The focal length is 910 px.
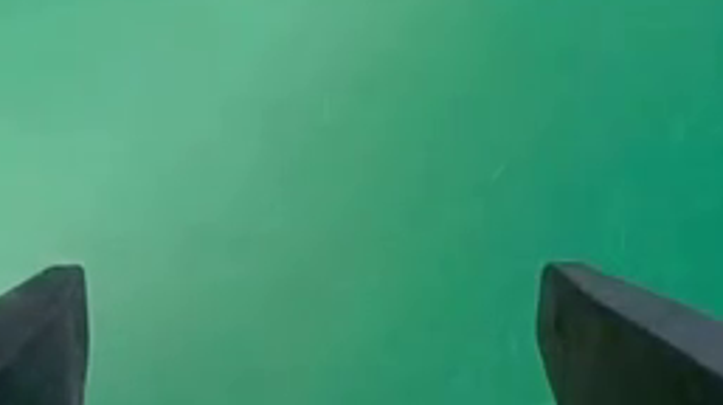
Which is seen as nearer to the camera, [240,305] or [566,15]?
[240,305]

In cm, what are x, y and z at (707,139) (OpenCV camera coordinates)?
(10.4, -2.0, 29.4)

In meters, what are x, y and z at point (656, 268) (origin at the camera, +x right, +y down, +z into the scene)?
(0.082, 0.018, 0.273)

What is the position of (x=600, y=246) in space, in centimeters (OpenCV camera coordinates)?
(6.5, 1.2, 26.8)

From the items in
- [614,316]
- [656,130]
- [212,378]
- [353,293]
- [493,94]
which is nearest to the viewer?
[614,316]

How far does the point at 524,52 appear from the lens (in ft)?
0.906

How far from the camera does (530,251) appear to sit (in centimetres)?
25.8

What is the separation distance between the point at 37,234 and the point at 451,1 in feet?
0.451

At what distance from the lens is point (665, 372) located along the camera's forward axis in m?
0.086

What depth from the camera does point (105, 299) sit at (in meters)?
0.207

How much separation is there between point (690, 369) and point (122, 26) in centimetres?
17.9

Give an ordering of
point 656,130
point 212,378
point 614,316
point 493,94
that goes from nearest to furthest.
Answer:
point 614,316 < point 212,378 < point 493,94 < point 656,130

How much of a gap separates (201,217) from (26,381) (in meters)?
0.141

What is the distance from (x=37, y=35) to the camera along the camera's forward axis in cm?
21.7

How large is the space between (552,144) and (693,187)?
0.157 feet

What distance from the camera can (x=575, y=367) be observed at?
4.05 inches

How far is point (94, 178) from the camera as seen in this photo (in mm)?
213

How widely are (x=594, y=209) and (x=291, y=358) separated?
0.102 metres

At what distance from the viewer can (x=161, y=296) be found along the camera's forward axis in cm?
21.3

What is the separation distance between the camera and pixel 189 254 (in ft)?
0.716

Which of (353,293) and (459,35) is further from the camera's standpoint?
(459,35)

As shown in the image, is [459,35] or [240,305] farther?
[459,35]

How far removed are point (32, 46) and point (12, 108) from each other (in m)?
0.017
